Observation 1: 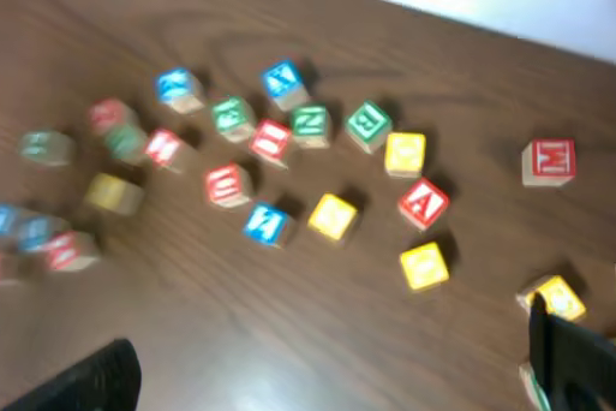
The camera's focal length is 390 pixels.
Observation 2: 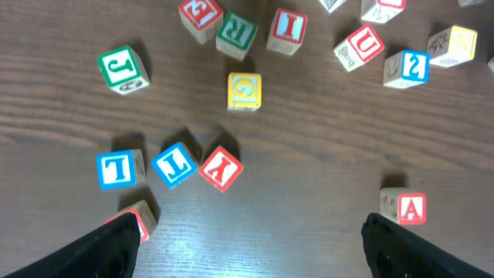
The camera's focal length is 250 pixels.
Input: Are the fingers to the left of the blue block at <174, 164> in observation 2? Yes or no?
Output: No
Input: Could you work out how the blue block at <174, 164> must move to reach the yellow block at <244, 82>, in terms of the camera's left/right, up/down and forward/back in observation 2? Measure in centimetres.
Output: Right by 6.2 cm / up by 7.4 cm / forward by 0.8 cm
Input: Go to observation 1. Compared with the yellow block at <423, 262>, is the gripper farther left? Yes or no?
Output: Yes
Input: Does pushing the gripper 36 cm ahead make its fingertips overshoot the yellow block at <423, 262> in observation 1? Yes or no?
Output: Yes
